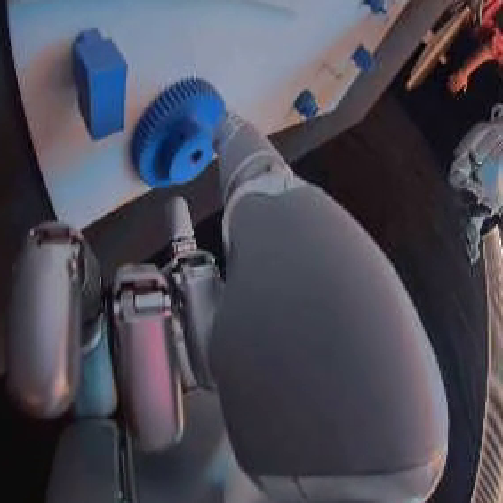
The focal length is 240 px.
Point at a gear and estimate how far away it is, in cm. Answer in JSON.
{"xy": [178, 130], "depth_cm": 11.8}
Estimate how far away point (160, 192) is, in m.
0.190
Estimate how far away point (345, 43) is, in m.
0.209
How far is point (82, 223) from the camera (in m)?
0.134
